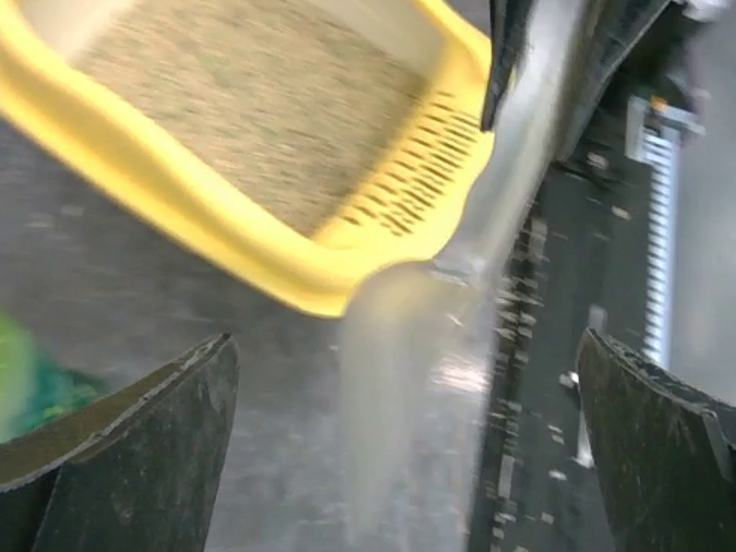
1. Compare the spot at (703,551) with the spot at (607,306): which one is closer to the camera?
A. the spot at (607,306)
B. the spot at (703,551)
B
2. distance from the spot at (667,209) to the spot at (607,306)?
A. 12.3 centimetres
B. 28.2 centimetres
C. 18.6 centimetres
D. 8.1 centimetres
A
3. Need the camera-distance difference: the spot at (667,209) minus the spot at (269,234).
A. 7.7 centimetres
B. 16.8 centimetres
B
4. I need the actual distance from the spot at (721,482) to the spot at (618,107), not the on-screen one.
A. 32.0 centimetres
B. 59.9 centimetres
B
5. What's the distance from my viewpoint to the spot at (721,482)?
A. 4.5 centimetres
B. 7.8 centimetres
B
6. For this image, determine the depth of the spot at (702,504).
A. 5.4 centimetres
B. 8.4 centimetres
B
7. How long would a straight line from the spot at (703,551) to the spot at (702,504) be, in centimeters?
0.6 centimetres
